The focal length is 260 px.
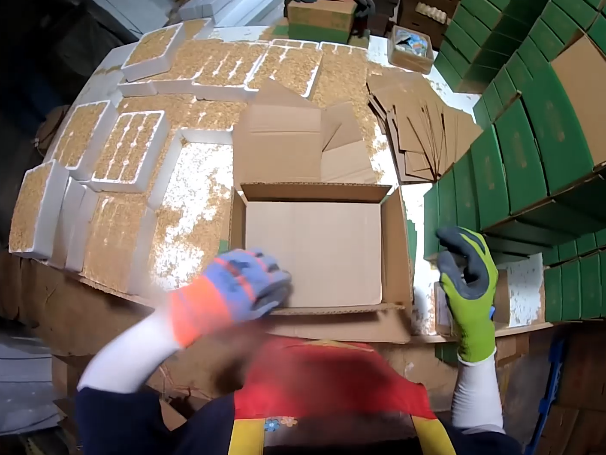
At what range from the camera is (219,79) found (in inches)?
25.41

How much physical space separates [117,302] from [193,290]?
1676mm

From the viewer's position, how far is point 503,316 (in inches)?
19.32

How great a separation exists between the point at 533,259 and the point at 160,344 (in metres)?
1.025

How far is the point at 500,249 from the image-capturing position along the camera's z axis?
1.527 ft

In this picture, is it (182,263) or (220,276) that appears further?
(182,263)

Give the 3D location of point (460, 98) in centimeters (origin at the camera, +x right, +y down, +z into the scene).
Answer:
(63.0, -51.9, 82.5)

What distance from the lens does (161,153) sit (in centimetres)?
65.0

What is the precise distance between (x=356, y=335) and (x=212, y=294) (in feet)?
1.114

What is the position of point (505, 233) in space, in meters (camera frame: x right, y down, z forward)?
(0.358, 0.014, 0.367)

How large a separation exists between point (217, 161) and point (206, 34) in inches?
28.64

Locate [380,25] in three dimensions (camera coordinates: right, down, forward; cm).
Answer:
(59.6, -162.4, 158.0)

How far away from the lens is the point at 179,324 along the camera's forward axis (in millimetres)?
257

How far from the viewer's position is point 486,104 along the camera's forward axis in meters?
0.712

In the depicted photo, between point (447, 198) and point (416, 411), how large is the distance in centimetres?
49.7

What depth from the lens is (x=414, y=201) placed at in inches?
27.91

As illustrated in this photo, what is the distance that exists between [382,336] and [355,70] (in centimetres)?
79.5

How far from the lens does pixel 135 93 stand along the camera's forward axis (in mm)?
720

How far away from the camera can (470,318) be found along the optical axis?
0.842 ft
